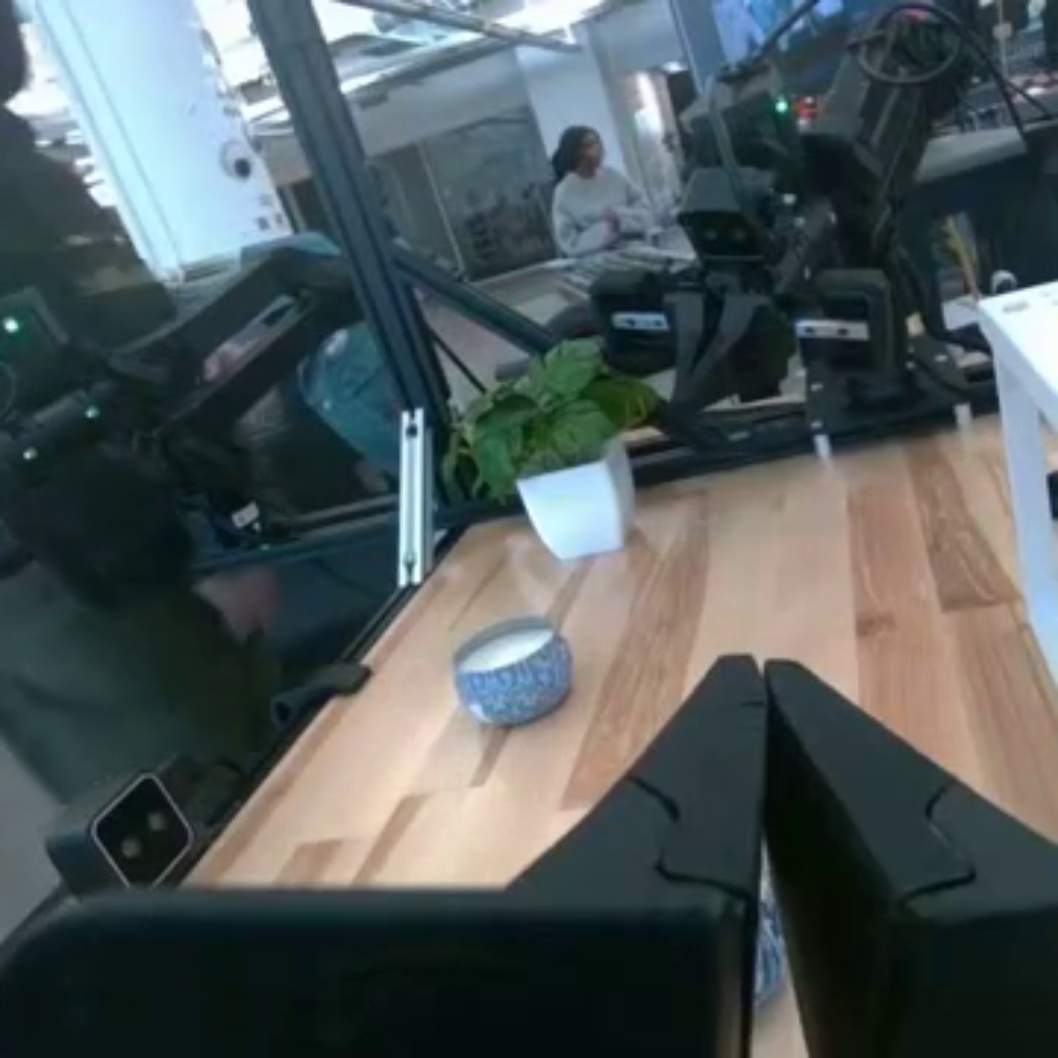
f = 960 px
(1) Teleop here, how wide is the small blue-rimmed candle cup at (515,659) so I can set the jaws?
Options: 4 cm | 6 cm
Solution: 6 cm
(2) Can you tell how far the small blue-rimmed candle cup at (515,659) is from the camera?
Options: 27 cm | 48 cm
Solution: 48 cm
